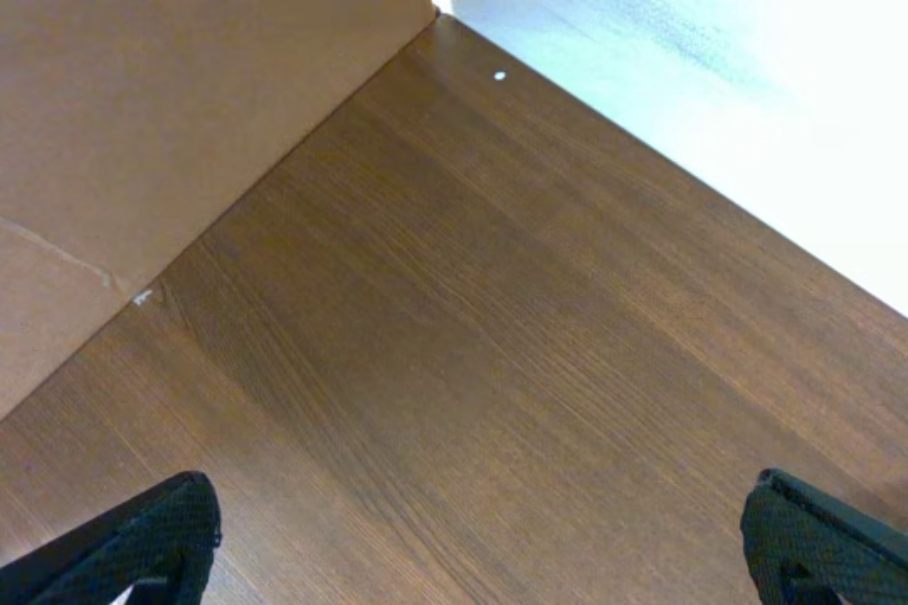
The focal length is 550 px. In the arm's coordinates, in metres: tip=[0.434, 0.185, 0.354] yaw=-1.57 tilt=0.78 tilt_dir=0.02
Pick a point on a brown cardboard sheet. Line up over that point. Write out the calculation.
Brown cardboard sheet: pixel (131, 103)
Spot straight below the gripper: (500, 491)
Offset right in the picture ≈ -0.266 m
Offset up in the picture ≈ 0.264 m
Picture right, in the arm's axes = (cos(yaw), sin(yaw)) = (cos(-1.57), sin(-1.57)) = (0.001, -1.000)
Picture up, in the arm's axes = (-sin(yaw), cos(yaw)) = (1.000, 0.001)
Move = offset right × picture right + offset up × picture up = -0.266 × (0.001, -1.000) + 0.264 × (1.000, 0.001) = (0.264, 0.266) m
Goal = tip + move = (0.434, 0.185) + (0.264, 0.266) = (0.698, 0.451) m
Length of the move = √(0.264² + 0.266²) = 0.375 m
Already lined up (within 0.02 m)? 0.375 ≥ 0.02, so no
